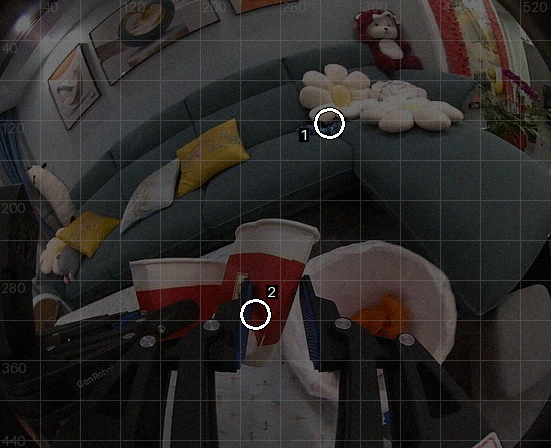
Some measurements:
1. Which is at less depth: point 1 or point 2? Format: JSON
{"value": "point 2"}
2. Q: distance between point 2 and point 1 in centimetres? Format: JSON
{"value_cm": 116.8}
